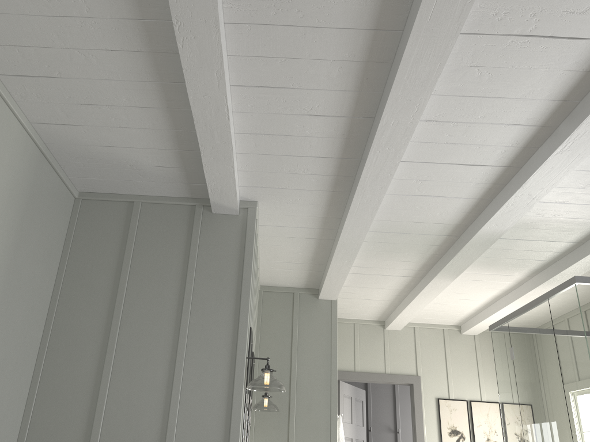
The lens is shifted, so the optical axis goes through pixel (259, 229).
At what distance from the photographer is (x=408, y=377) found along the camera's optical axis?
5507 millimetres

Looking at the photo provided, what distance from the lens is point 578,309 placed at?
291 centimetres

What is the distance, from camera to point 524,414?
11.4ft

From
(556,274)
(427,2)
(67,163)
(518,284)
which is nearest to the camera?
(427,2)

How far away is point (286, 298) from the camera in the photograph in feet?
15.9

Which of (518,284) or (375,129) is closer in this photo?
(375,129)

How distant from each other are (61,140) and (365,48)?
1682 mm

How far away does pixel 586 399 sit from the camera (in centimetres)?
279

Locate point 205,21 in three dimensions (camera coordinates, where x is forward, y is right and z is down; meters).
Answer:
(1.81, -0.19, -0.74)

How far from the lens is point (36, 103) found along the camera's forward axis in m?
2.48

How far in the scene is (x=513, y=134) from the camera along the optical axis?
8.06ft

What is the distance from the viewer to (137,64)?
85.9 inches

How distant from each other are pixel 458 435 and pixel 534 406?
2.20 metres

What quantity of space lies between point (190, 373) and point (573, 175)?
2.36 meters

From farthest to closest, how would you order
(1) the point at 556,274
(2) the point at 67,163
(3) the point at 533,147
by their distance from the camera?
(1) the point at 556,274 > (2) the point at 67,163 > (3) the point at 533,147

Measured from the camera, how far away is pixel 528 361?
3445 millimetres

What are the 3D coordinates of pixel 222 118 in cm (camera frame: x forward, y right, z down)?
(233, -17, -51)

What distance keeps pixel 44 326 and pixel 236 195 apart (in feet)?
4.43

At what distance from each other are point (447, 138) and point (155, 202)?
1.79 meters

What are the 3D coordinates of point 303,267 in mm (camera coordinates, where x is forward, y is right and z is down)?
(4343, 375, 327)

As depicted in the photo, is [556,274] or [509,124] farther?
[556,274]

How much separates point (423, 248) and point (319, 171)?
1368 millimetres

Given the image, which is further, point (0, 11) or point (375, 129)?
point (375, 129)
